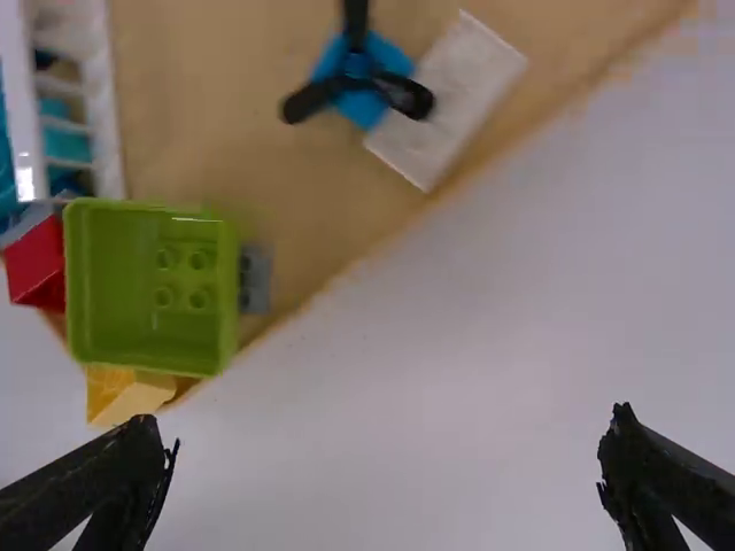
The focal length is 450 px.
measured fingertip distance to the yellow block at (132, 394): 139 mm.
